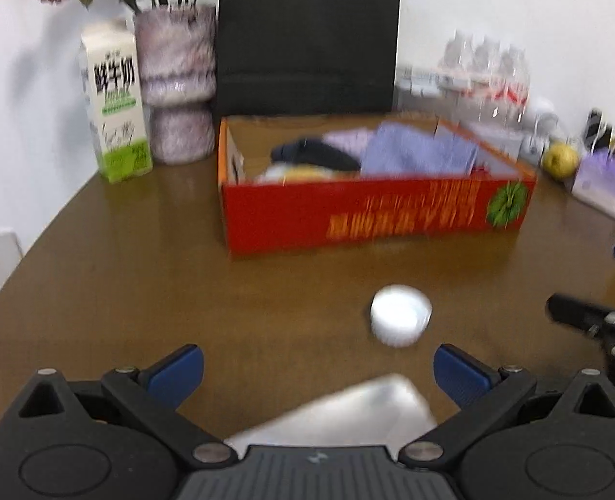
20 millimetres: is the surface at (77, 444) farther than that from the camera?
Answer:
Yes.
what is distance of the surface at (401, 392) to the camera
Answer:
Approx. 188 millimetres.
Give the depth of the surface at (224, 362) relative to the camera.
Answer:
Approx. 219 millimetres.
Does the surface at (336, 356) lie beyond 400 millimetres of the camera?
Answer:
No.
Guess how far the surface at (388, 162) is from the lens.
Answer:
Approx. 397 millimetres.
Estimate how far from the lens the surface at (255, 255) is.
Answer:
Approx. 315 millimetres.
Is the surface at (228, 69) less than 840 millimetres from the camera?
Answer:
Yes.
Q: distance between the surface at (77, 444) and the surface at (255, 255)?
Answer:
Approx. 265 millimetres.
